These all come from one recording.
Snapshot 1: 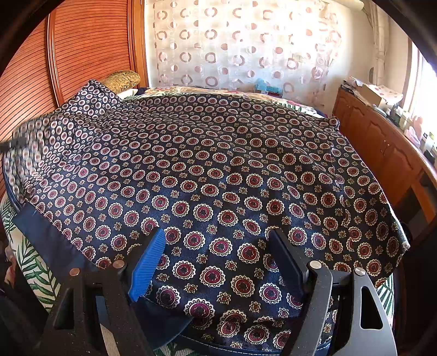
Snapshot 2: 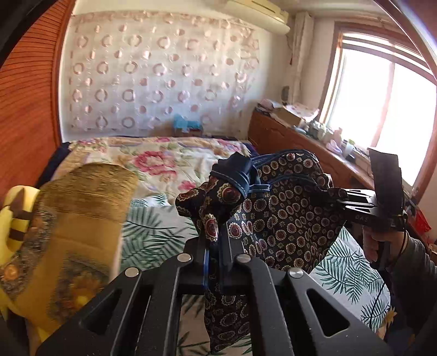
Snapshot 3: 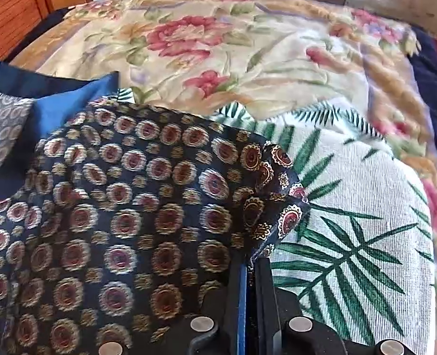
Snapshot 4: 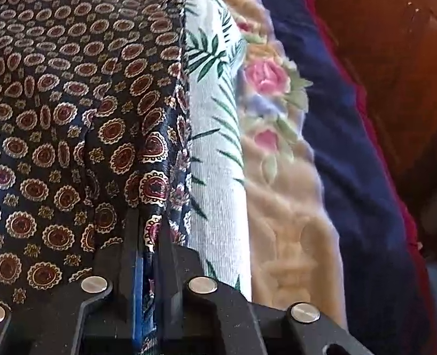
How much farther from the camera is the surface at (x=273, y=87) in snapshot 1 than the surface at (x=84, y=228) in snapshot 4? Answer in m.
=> 1.44 m
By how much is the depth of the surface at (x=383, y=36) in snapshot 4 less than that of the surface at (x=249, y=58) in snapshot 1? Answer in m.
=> 0.27 m
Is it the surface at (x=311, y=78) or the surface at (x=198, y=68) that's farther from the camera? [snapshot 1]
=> the surface at (x=198, y=68)
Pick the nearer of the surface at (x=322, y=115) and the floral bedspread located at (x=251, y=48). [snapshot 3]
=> the surface at (x=322, y=115)
